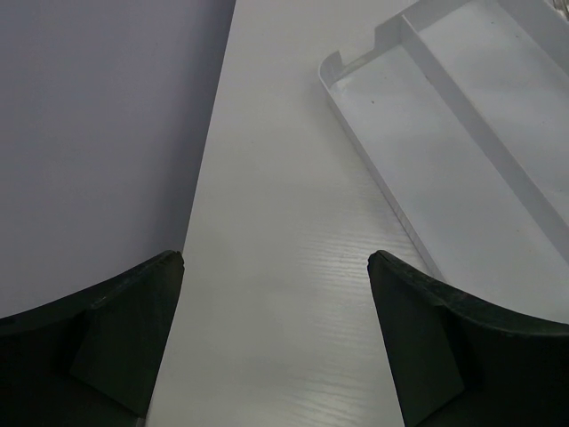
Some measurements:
Question: In terms of depth, which comes first from the camera: the spot at pixel 170,237 or the spot at pixel 491,221?
Answer: spot at pixel 491,221

Question: In terms of depth, which comes first from the camera: the spot at pixel 89,260 or the spot at pixel 295,27?
Answer: spot at pixel 89,260

Question: Looking at this photo, what's the depth of the spot at pixel 337,149 in centimeters?
Answer: 28.9

Question: I need the actual distance from the spot at pixel 295,27 to the spot at pixel 241,224, not the on-screen one. In centimeters, please.
Answer: 19.7

Question: From this vantage point, how far off is the spot at pixel 241,224 in centimeters?
Answer: 29.8

Question: Camera-to-spot at pixel 356,52 range in centimeters?
Answer: 29.3

